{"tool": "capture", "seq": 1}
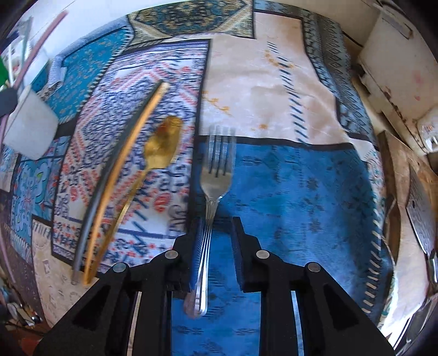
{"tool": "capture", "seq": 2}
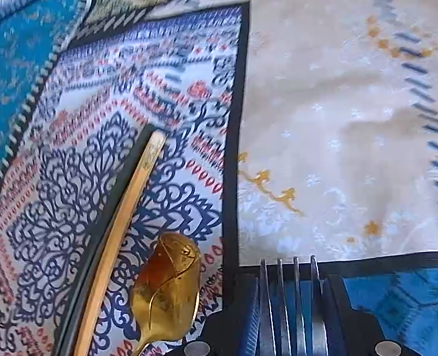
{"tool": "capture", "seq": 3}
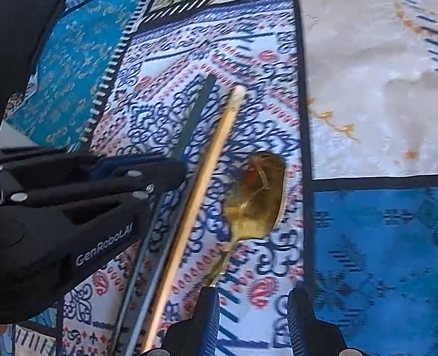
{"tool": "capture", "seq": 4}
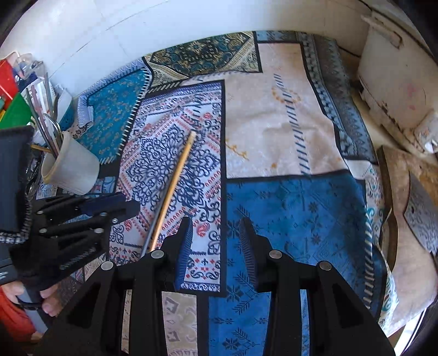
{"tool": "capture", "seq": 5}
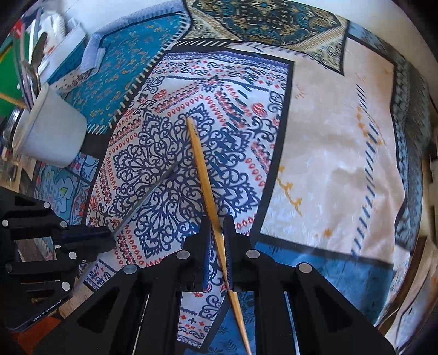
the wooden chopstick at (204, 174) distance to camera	13 cm
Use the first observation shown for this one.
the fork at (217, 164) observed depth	14 cm
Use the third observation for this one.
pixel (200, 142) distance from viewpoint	21 cm
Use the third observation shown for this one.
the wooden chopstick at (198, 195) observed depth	19 cm
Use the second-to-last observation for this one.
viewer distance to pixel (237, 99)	25 cm
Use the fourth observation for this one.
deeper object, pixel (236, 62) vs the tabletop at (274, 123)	pixel (236, 62)
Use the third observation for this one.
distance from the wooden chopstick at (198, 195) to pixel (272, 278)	7 cm
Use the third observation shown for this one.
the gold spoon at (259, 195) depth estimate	17 cm
